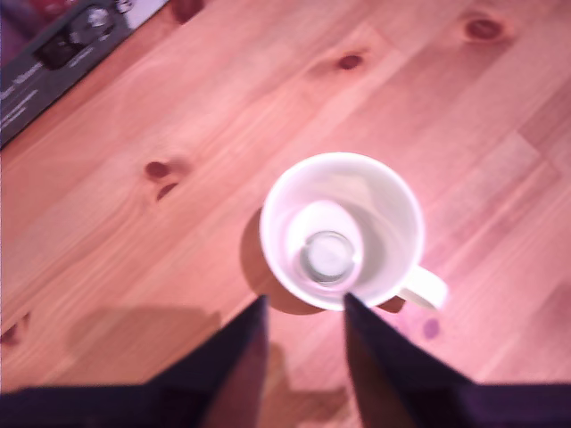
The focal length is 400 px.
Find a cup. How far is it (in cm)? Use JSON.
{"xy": [351, 180], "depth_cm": 23.1}
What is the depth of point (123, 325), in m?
0.272
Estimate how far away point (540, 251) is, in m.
0.282
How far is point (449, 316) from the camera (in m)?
0.274
